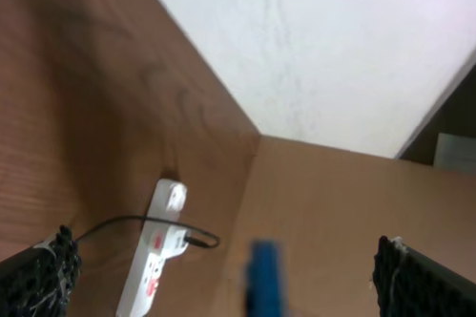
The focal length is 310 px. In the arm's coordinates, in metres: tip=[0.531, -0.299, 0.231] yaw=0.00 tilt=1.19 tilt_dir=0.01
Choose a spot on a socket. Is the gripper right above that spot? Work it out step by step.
Socket: at (156, 251)
Where the gripper would land: left of the picture
Gap right in the picture ≈ 0.196 m
Gap up in the picture ≈ -0.245 m
Picture right, in the arm's axes = (cos(yaw), sin(yaw)) = (cos(0.00), sin(0.00)) = (1.000, 0.000)
Picture up, in the arm's axes = (-sin(yaw), cos(yaw)) = (0.000, 1.000)
Move = gap right × picture right + gap up × picture up = 0.196 × (1.000, 0.000) + (-0.245) × (0.000, 1.000) = (0.196, -0.245) m
New position = tip + move = (0.531, -0.299) + (0.196, -0.245) = (0.727, -0.544) m
Distance to move = √(0.196² + (-0.245)²) = 0.314 m
Lined up (within 0.02 m)? 0.314 ≥ 0.02, so no
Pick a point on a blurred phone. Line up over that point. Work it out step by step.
Blurred phone: at (263, 274)
Where the gripper would land: left of the picture
Gap right in the picture ≈ -0.012 m, ignoring height (the point only appears right of the landing spot because of the viewpoint)
Gap up in the picture ≈ 0.010 m
Picture right, in the arm's axes = (cos(yaw), sin(yaw)) = (cos(0.00), sin(0.00)) = (1.000, 0.000)
Picture up, in the arm's axes = (-sin(yaw), cos(yaw)) = (0.000, 1.000)
Move = gap right × picture right + gap up × picture up = -0.012 × (1.000, 0.000) + 0.010 × (0.000, 1.000) = (-0.012, 0.010) m
New position = tip + move = (0.531, -0.299) + (-0.012, 0.010) = (0.519, -0.289) m
Distance to move = √((-0.012)² + 0.010²) = 0.016 m
Lined up to begin with (within 0.02 m)? 0.016 < 0.02, so yes
